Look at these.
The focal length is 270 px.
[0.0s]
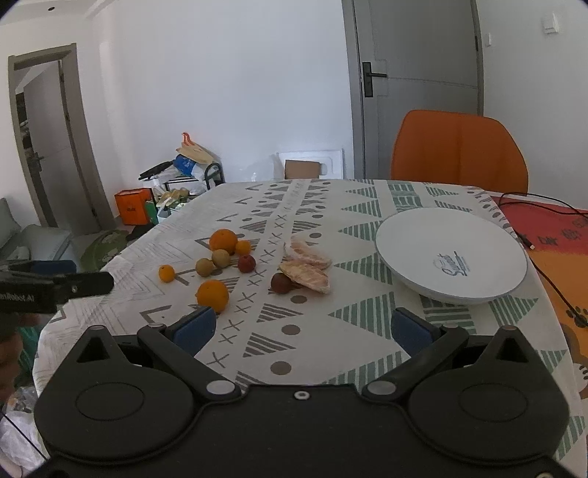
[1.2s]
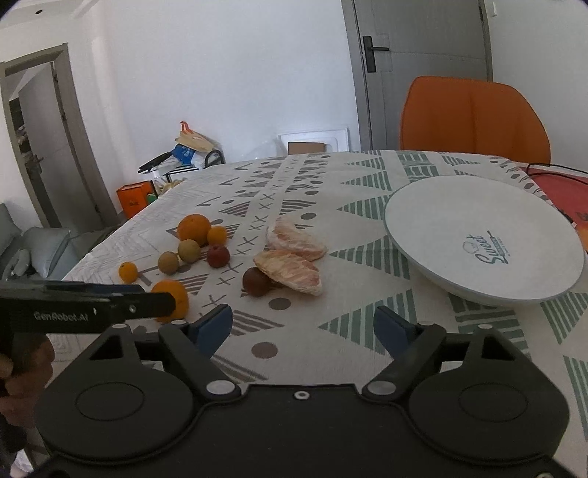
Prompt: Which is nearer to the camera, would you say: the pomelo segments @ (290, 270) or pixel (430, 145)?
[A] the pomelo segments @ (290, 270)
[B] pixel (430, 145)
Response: [A] the pomelo segments @ (290, 270)

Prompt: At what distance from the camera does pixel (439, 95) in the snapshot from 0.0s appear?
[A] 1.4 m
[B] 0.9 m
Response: [A] 1.4 m

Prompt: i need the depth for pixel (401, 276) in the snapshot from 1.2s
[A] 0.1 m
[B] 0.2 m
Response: [B] 0.2 m

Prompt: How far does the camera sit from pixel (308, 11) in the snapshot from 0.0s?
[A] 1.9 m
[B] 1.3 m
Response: [B] 1.3 m

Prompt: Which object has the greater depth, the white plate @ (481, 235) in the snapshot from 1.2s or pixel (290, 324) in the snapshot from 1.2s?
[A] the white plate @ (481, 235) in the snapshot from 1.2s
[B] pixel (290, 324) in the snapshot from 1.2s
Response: [A] the white plate @ (481, 235) in the snapshot from 1.2s

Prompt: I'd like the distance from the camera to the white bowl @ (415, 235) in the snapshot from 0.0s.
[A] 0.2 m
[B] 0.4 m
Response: [B] 0.4 m

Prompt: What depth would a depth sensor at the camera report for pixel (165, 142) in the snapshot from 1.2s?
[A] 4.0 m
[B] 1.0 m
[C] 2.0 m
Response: [C] 2.0 m

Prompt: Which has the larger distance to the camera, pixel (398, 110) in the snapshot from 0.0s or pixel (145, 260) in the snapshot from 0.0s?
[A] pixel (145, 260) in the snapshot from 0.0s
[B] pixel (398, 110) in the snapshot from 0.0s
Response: [B] pixel (398, 110) in the snapshot from 0.0s

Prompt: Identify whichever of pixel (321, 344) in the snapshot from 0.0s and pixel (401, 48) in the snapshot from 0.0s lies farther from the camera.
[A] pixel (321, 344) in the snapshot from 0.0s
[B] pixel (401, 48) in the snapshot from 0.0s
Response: [B] pixel (401, 48) in the snapshot from 0.0s

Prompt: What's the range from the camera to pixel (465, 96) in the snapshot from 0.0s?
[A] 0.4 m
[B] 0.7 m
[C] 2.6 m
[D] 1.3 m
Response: [D] 1.3 m

